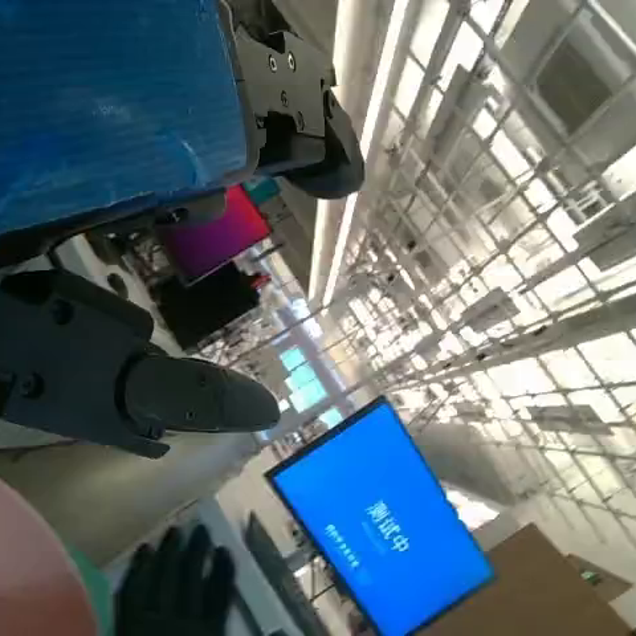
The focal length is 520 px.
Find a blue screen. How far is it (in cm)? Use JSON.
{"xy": [380, 531], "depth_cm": 115.4}
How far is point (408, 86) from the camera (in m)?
3.983
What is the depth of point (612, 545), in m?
4.257
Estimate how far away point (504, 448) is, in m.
5.332
